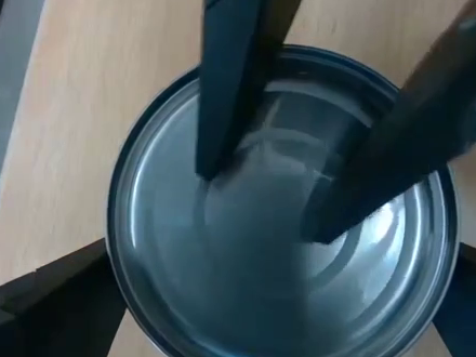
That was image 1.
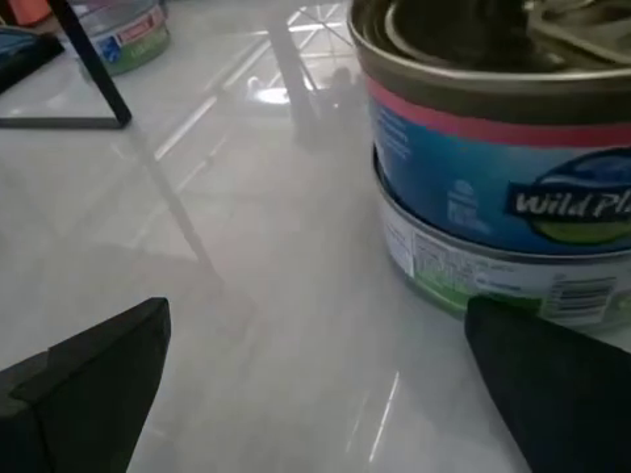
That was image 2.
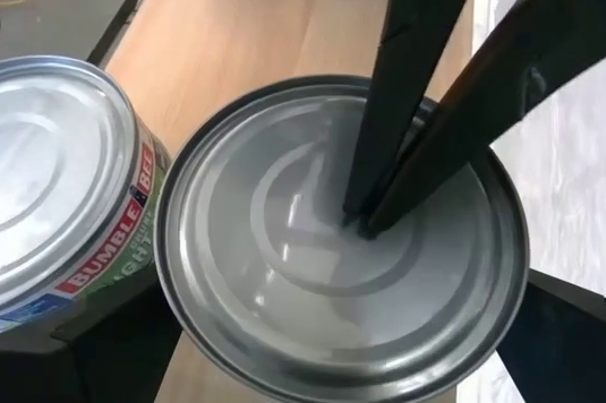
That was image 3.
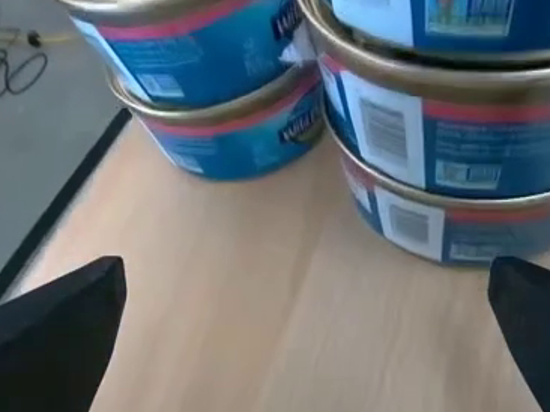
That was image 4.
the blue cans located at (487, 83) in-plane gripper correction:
Right by 31 mm; up by 43 mm
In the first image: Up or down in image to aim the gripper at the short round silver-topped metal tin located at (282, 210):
Up
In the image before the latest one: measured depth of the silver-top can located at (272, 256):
89 mm
